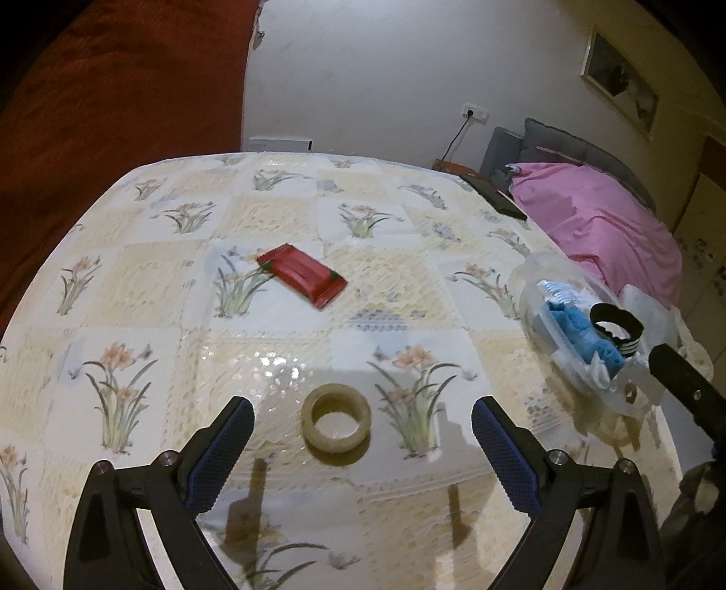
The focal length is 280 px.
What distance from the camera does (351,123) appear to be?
1378 mm

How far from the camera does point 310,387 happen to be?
16.1cm

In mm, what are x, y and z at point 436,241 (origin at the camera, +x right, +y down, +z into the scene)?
(81, -88, 301)

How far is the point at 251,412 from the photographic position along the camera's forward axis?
0.352 feet

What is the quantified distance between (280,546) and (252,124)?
191.2 cm

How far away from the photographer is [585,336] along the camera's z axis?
0.191 m

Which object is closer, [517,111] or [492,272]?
[492,272]

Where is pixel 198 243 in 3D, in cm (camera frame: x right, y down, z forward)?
(-15.6, -7.1, 22.2)

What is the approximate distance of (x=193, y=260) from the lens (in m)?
0.207

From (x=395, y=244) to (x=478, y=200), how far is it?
272 millimetres

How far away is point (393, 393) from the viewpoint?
0.558ft

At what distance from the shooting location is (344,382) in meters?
0.168

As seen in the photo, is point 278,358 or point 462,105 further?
point 462,105

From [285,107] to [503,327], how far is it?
5.725 ft

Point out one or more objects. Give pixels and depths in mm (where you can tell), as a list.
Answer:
- tape roll (336, 425): 149 mm
- red packet (302, 275): 210 mm
- table (136, 254): 198 mm
- bowl (527, 284)

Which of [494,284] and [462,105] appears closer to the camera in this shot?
[494,284]

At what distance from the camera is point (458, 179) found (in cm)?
50.1
